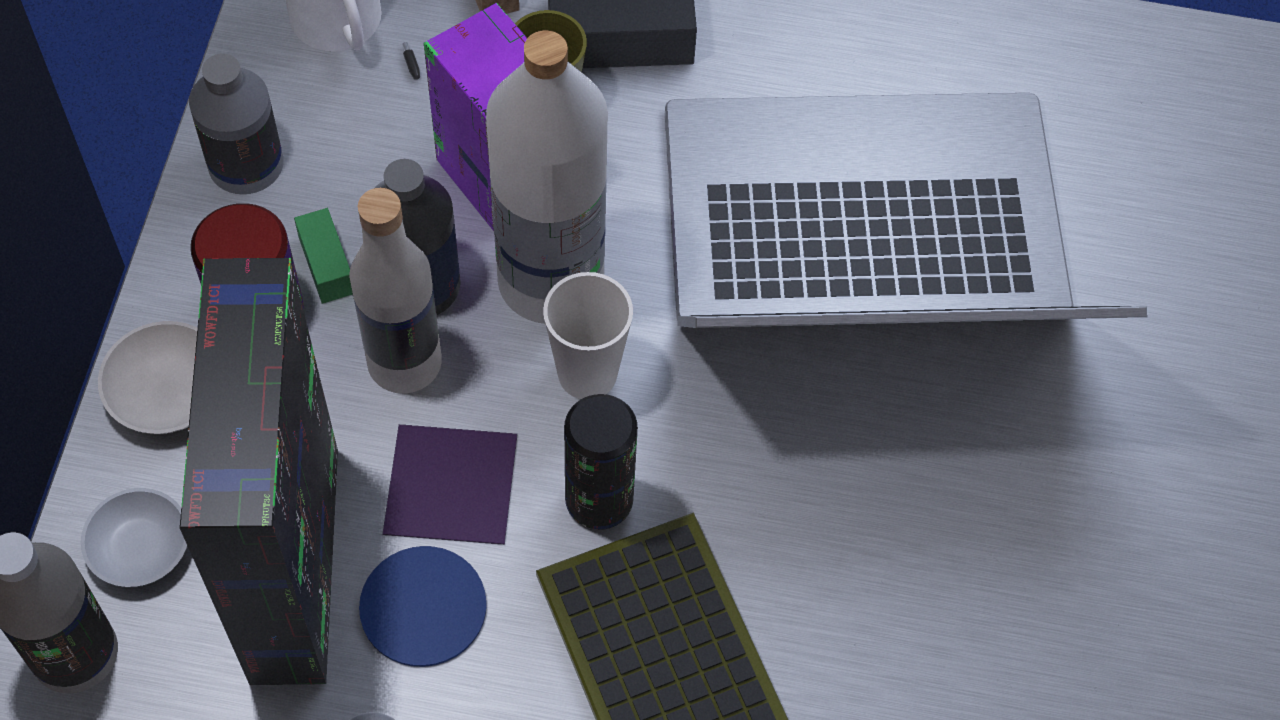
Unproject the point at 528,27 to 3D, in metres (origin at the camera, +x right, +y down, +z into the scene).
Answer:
(-0.093, -0.278, 1.667)

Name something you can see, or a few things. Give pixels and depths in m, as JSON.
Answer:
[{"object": "plug", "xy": [411, 61], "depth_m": 1.731}, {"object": "bottle", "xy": [546, 174], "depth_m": 1.429}]

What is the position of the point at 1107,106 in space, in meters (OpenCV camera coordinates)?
(0.409, -0.222, 1.741)

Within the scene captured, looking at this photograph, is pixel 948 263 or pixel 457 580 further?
pixel 948 263

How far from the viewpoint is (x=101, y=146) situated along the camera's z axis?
2.721 meters

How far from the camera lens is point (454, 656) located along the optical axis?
4.869ft

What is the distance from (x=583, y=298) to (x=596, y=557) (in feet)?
0.662

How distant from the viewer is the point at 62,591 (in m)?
1.351

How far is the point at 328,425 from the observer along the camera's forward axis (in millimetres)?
1503

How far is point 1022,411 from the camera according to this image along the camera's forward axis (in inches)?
62.87

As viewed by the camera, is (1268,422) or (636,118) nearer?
(1268,422)

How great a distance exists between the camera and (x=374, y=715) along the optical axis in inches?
55.73

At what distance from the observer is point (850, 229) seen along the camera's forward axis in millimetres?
1658

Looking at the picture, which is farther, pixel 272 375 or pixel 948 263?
pixel 948 263

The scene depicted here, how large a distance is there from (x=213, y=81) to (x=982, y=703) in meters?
0.762

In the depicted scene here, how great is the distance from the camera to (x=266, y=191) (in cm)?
167.5

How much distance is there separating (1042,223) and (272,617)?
0.727m

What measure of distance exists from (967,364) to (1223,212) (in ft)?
0.901
